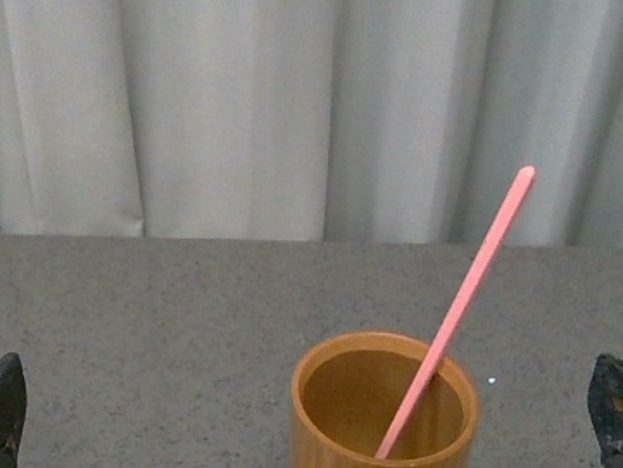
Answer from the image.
Measured from the camera, pixel (527, 399) is 0.49 m away.
From where the picture was taken, pixel (249, 335) is about 0.53 m away.
The picture puts pixel (62, 278) at a depth of 0.57 m.
In this image, the depth of pixel (59, 232) is roughly 0.63 m.
Judging by eye, pixel (611, 254) is 0.66 m from the camera.
In this image, the depth of pixel (364, 175) is roughly 0.66 m.
Pixel (59, 232) and pixel (163, 168) are 0.12 m apart.
Measured from the camera, pixel (163, 168) is 0.63 m away.
